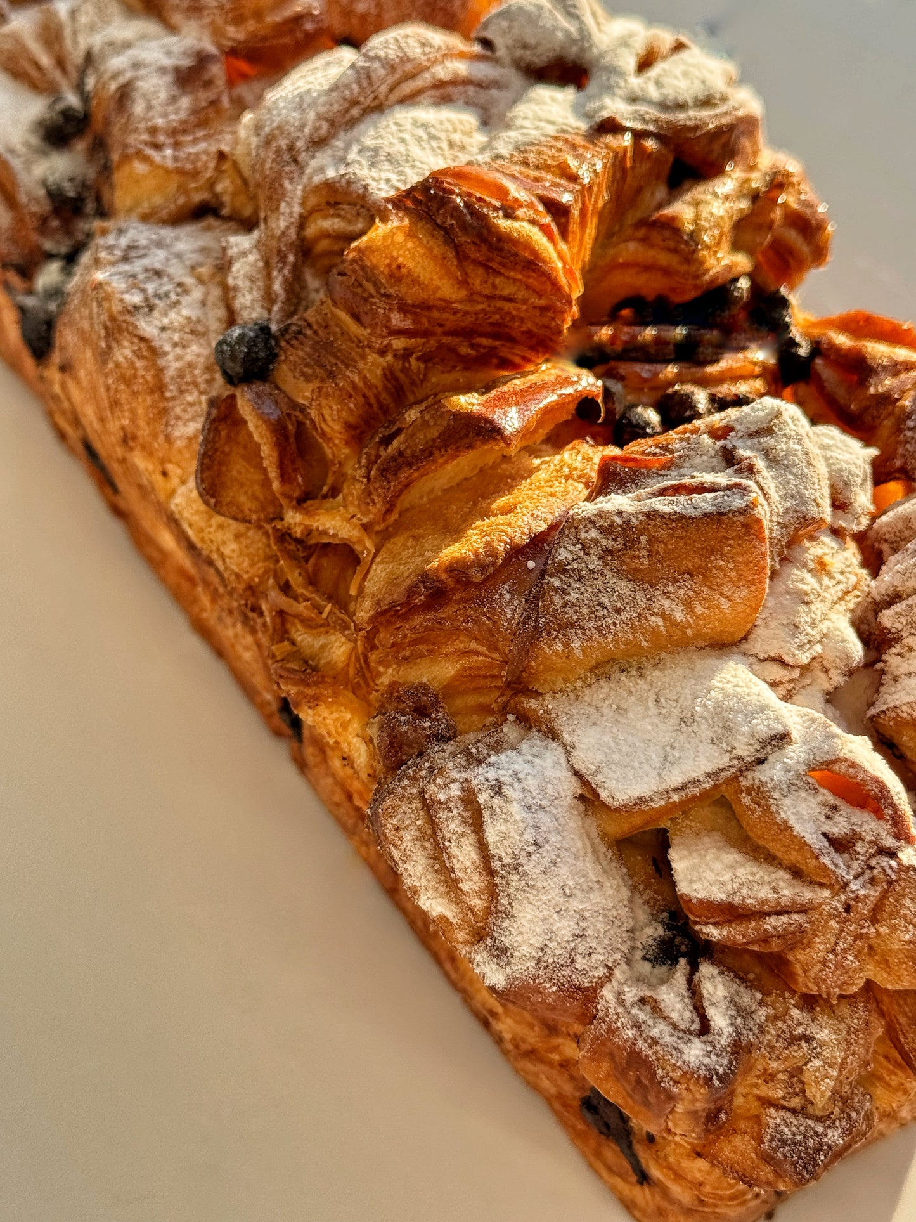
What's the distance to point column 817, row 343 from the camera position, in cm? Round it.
24 centimeters.
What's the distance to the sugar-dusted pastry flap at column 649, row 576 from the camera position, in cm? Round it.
20 centimeters.
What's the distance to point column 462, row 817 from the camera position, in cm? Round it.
19 centimeters.
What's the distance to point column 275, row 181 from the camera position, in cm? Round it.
24 centimeters.
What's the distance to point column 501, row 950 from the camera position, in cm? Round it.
19 centimeters.
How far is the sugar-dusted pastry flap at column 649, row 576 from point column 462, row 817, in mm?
About 41 millimeters.
